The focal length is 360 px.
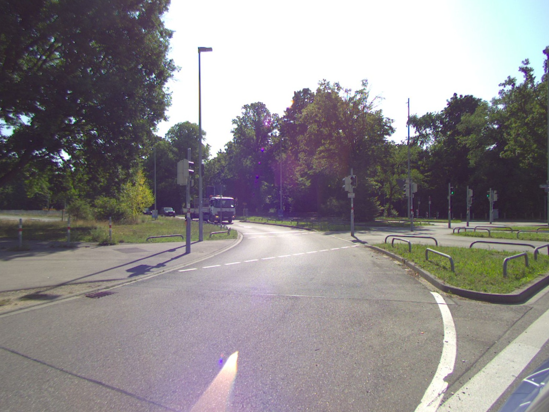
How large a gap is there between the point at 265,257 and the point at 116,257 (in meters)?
4.48

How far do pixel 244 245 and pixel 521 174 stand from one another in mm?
48861

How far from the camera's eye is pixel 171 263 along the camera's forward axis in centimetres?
976

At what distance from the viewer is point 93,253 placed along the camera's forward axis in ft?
36.0

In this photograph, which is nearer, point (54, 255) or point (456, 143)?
point (54, 255)

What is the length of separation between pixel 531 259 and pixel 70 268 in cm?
1158

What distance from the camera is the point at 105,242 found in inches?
521

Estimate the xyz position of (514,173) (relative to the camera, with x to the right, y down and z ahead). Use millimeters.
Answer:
(34545, -4532, 53985)

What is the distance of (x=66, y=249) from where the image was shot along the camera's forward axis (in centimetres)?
1160

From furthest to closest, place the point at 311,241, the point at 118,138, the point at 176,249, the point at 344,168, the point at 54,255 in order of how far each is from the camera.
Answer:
the point at 344,168
the point at 118,138
the point at 311,241
the point at 176,249
the point at 54,255

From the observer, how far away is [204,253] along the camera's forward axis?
1179 centimetres

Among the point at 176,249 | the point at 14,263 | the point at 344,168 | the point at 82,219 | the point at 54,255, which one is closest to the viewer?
the point at 14,263

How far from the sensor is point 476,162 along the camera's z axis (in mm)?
54334

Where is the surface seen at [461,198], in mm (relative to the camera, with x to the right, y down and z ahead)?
(28812, -1147, 57411)

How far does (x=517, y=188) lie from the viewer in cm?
4994

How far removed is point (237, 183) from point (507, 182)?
45776 mm

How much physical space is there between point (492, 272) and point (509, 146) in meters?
44.0

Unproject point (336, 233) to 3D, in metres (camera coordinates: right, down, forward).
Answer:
(3.43, 1.49, 20.31)

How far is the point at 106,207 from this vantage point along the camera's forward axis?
29.7 metres

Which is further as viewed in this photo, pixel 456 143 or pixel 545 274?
pixel 456 143

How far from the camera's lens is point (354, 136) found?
36.7 metres

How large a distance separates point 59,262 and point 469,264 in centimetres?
1029
